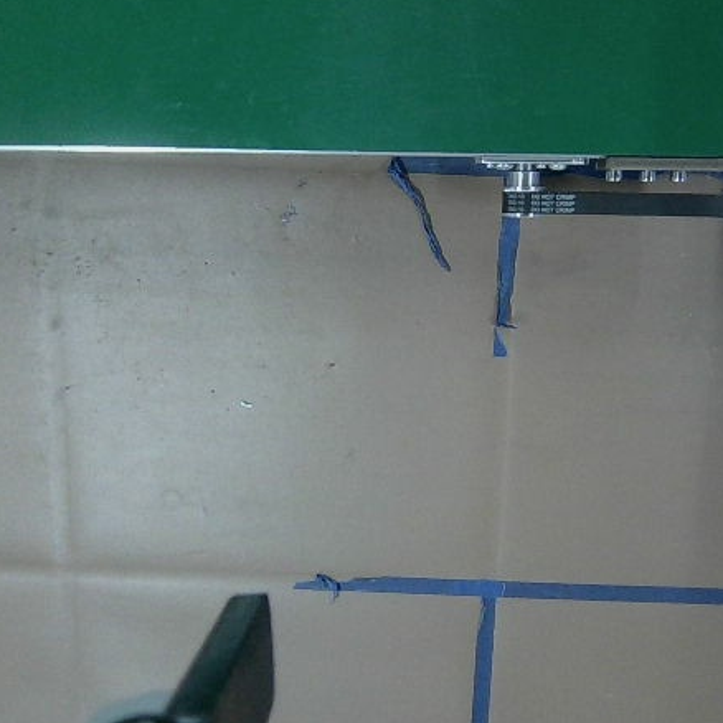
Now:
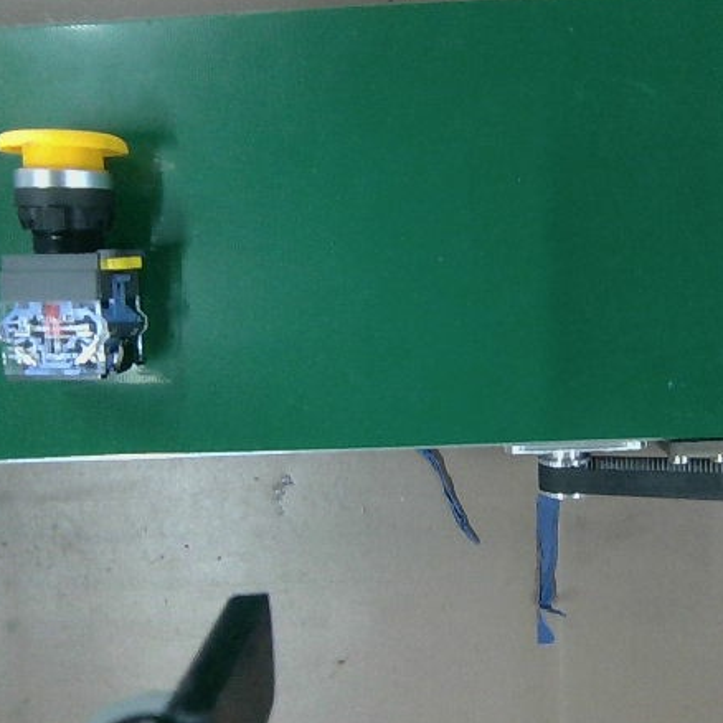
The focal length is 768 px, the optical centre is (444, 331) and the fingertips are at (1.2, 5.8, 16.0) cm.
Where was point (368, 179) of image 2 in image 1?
out of view
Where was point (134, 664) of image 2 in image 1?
[159, 360]
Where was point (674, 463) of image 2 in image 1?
[610, 179]
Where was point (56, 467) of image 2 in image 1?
[95, 187]
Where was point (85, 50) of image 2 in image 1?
out of view
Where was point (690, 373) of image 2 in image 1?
[621, 84]
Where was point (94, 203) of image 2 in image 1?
out of view
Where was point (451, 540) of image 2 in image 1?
[426, 266]
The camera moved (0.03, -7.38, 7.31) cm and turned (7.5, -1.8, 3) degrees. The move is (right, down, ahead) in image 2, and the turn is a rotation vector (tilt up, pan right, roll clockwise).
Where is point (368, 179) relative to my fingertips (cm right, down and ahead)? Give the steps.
Same point in image 1: out of view, so can't triangulate
Estimated depth ≈ 26.6 cm
Right of the camera = (x − centre x) × depth ÷ focal length = (368 − 444) × 26.6 ÷ 768 = -2.6 cm
Down from the camera = (y − centre y) × depth ÷ focal length = (179 − 331) × 26.6 ÷ 768 = -5.3 cm
Offset = (right, down, depth) − fingertips = (-2.6, -5.3, 26.6) − (1.2, 5.8, 16.0) = (-3.8, -11.1, 10.6) cm
Between the fingers? no
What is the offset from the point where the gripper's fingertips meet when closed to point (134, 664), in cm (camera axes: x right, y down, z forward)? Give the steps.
Same point in image 1: (159, 360)
Lens distortion: small
With the camera's turn undone = (159, 360) rotated by (-7.5, 1.8, -3) degrees = (187, 475)
Parallax in y = 475 − 664 = -189 px
Pixels from centre = 475 − 331 = 144 px
Depth = (focal length × move down − pixels from centre × move ahead) ÷ parallax = (768 × (-7.38) − 144 × 7.31) ÷ (-189) = (-5667.84 − 1052.64) ÷ (-189) = -6720.48 ÷ (-189) = 35.6 cm
Right of the camera = (x − centre x) × depth ÷ focal length = (134 − 444) × 35.6 ÷ 768 = -14.4 cm
Down from the camera = (y − centre y) × depth ÷ focal length = (664 − 331) × 35.6 ÷ 768 = 15.4 cm
Offset = (right, down, depth) − fingertips = (-14.4, 15.4, 35.6) − (1.2, 5.8, 16.0) = (-15.6, 9.6, 19.6) cm
Between the fingers? no
